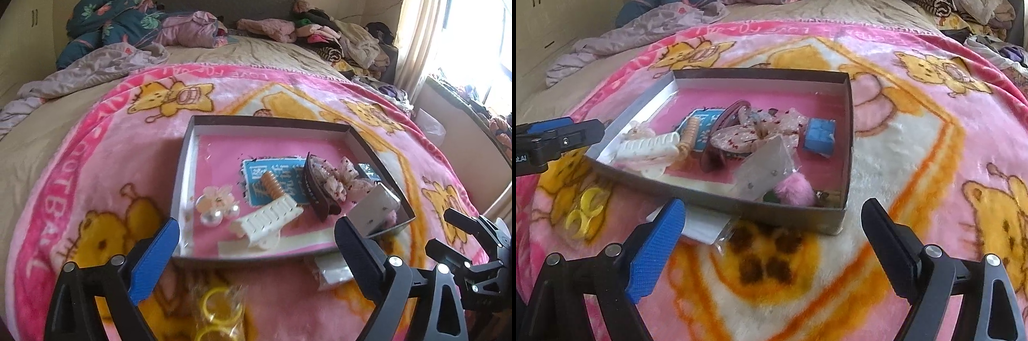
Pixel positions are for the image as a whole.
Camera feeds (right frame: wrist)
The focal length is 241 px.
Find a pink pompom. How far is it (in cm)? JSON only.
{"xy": [795, 190], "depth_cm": 18.5}
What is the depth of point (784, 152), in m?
0.194
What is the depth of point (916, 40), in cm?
54.3
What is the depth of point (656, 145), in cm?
23.6
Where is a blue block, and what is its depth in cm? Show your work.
Pixel: (818, 134)
Edge pixels: (804, 136), (834, 139)
Size in the image = sqrt((834 - 804)**2 + (139 - 136)**2) = 30 px
Actual size ~ 3.1 cm
Distance = focal length * actual size / size in the image = 241 * 3.1 / 30 = 24.9 cm
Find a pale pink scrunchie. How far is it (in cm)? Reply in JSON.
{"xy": [759, 130], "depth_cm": 26.3}
